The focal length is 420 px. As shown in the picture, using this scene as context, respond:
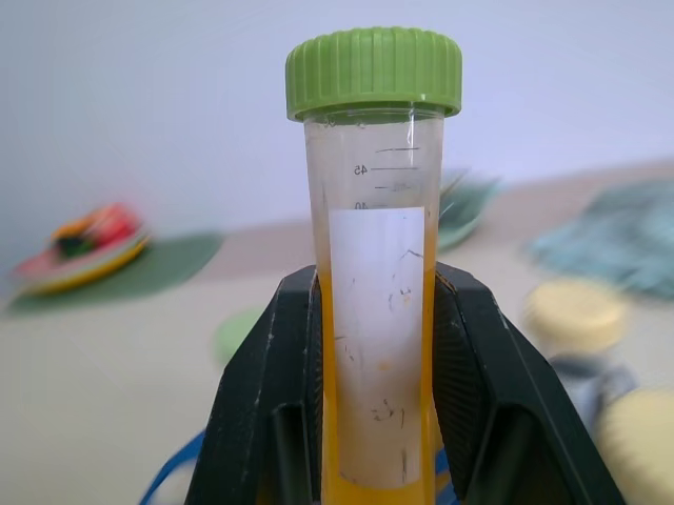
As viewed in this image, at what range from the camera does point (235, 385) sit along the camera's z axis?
0.203ft

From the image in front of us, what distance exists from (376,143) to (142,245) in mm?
696

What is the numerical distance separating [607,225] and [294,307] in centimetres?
41.5

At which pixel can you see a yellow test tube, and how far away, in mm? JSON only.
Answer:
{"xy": [376, 305], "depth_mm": 79}

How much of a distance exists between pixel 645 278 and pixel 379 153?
0.347 metres

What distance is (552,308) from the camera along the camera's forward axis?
0.529 ft

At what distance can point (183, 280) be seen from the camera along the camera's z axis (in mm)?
570

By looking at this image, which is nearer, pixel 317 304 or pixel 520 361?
pixel 520 361

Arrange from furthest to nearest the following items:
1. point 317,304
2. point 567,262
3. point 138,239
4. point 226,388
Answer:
1. point 138,239
2. point 567,262
3. point 317,304
4. point 226,388

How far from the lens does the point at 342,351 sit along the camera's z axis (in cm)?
8.4

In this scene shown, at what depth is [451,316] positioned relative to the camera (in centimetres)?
7.8

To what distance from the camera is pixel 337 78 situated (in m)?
0.068

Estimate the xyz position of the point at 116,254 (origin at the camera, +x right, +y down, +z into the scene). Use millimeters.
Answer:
(-330, -1, 639)

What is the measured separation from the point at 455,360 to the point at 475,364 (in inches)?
0.41

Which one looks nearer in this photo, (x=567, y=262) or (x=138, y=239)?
(x=567, y=262)

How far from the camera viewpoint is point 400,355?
0.082 meters

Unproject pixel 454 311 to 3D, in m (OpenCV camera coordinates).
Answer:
(0.023, 0.011, 0.077)

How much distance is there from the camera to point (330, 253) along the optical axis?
0.267ft
